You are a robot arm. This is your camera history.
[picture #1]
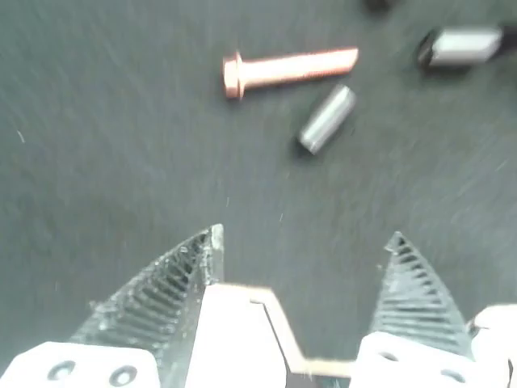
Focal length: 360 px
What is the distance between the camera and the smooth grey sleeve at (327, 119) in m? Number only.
0.210
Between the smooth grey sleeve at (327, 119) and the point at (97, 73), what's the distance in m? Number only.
0.138
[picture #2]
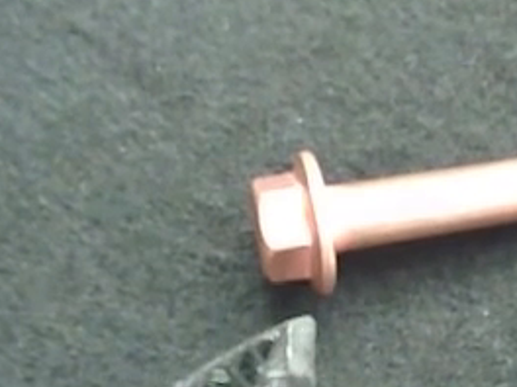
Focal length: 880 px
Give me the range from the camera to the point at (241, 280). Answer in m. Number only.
0.167
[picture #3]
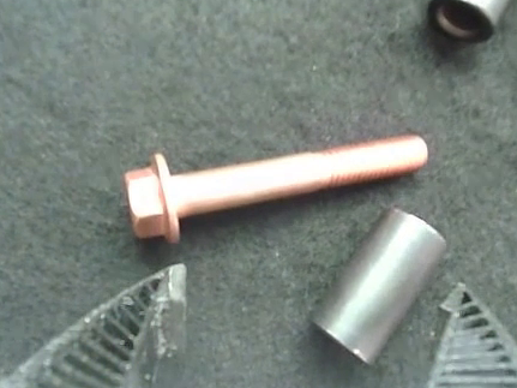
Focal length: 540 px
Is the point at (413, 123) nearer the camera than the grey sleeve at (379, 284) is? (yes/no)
no
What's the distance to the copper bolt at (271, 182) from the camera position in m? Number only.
0.148
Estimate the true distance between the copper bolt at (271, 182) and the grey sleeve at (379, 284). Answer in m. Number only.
0.039
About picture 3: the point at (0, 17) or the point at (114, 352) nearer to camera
point at (114, 352)
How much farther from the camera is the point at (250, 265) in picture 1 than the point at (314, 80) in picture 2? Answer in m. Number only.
0.055
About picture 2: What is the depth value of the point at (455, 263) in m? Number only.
0.165
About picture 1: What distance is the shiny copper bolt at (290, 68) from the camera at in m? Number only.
0.212
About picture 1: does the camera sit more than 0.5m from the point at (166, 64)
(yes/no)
no
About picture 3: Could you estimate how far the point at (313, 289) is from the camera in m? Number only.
0.154
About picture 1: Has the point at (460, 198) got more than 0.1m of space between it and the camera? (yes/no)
yes
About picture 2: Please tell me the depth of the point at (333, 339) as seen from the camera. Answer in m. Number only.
0.163
